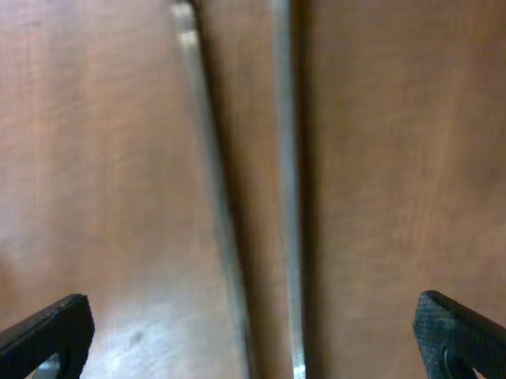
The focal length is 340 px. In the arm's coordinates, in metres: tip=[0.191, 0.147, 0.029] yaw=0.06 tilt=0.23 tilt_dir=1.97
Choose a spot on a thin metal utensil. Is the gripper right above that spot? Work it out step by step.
Thin metal utensil: at (226, 226)
Where the gripper would land: (262, 250)
Offset right in the picture ≈ -0.014 m
Offset up in the picture ≈ 0.010 m
Picture right, in the arm's axes = (cos(yaw), sin(yaw)) = (cos(0.06), sin(0.06)) = (0.998, 0.060)
Picture up, in the arm's axes = (-sin(yaw), cos(yaw)) = (-0.060, 0.998)
Move = offset right · picture right + offset up · picture up = -0.014 · (0.998, 0.060) + 0.010 · (-0.060, 0.998) = (-0.015, 0.009) m
Target = tip + move = (0.191, 0.147) + (-0.015, 0.009) = (0.176, 0.156) m
Length of the move = √((-0.015)² + 0.009²) = 0.017 m
Lined up (within 0.02 m)? 0.017 < 0.02, so yes
